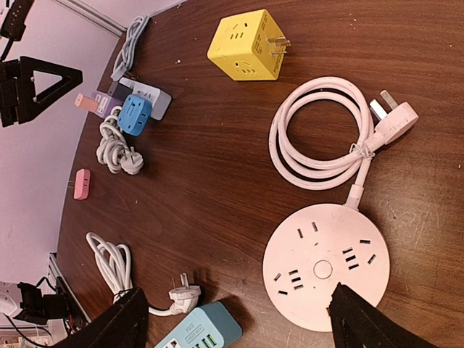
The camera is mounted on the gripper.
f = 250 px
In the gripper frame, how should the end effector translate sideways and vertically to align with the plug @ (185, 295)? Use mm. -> left: 53 / down: 118
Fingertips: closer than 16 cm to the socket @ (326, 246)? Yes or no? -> Yes
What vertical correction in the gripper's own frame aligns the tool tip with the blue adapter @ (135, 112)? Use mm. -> up: 35
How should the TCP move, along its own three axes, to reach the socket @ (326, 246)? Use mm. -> right: 65 / down: 30 / forward: 69
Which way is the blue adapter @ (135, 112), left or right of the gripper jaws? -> left
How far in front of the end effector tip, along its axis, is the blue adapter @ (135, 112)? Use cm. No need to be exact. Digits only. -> 27
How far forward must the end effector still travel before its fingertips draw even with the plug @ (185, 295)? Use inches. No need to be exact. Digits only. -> 4
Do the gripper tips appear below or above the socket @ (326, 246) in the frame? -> Below
